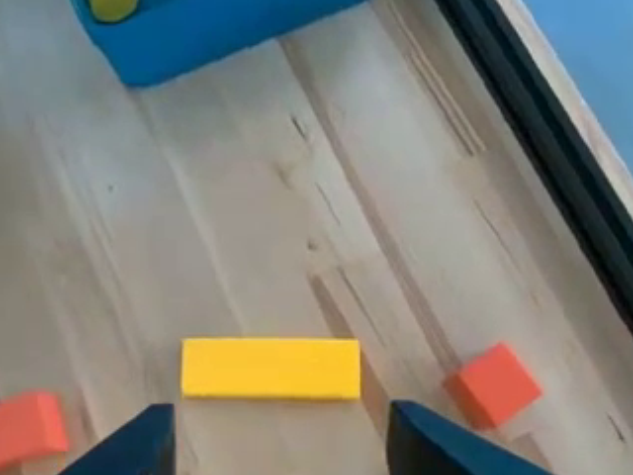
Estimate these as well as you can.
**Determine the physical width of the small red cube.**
4 cm.

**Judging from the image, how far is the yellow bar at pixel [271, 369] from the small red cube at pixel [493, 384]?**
11 cm.

